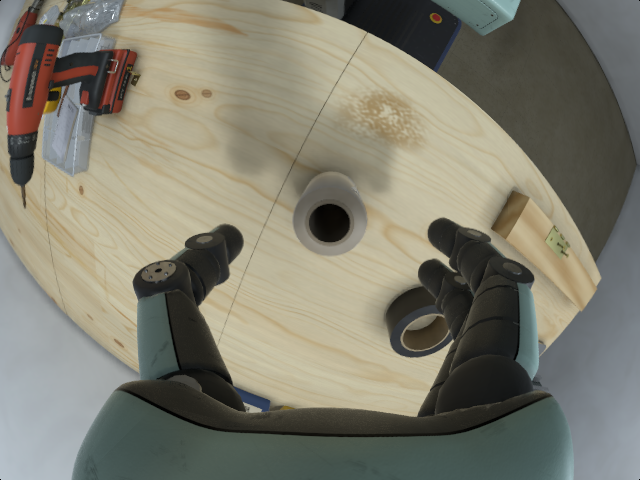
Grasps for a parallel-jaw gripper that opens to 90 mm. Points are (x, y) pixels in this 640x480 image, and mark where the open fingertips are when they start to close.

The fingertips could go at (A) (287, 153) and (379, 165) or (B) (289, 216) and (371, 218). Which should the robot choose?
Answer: B

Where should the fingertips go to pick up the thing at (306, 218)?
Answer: [[287, 209], [374, 215]]

